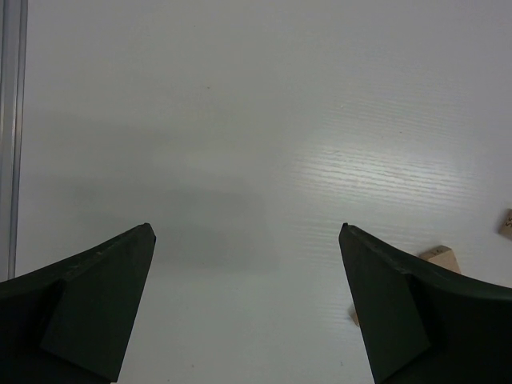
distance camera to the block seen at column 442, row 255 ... 27.4 cm
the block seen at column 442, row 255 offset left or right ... 16.8 cm to the right
